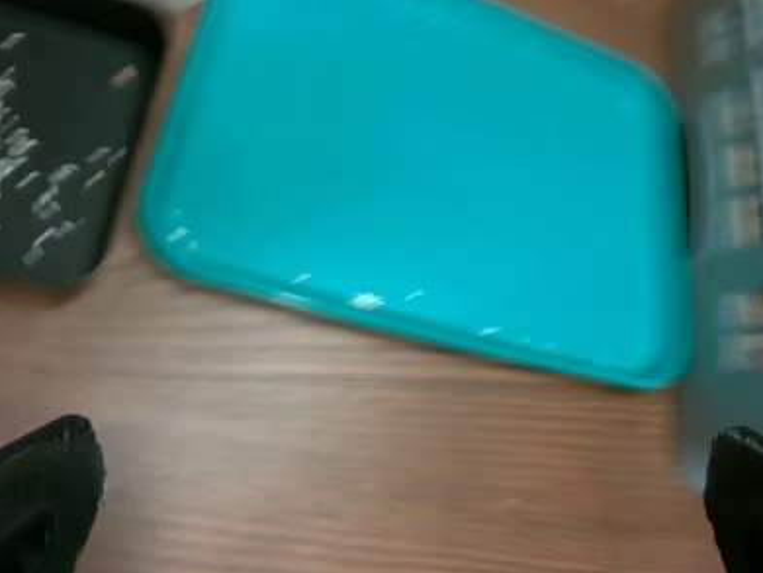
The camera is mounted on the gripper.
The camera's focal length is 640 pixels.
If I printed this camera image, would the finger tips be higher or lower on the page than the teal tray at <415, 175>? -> lower
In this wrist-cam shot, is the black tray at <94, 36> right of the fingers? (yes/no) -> no
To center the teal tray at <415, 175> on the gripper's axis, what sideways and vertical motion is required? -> right 6 mm and down 98 mm
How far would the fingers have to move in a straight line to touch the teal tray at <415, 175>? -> around 376 mm
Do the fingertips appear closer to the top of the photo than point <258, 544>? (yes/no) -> yes
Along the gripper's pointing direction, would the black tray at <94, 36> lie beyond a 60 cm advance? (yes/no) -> no
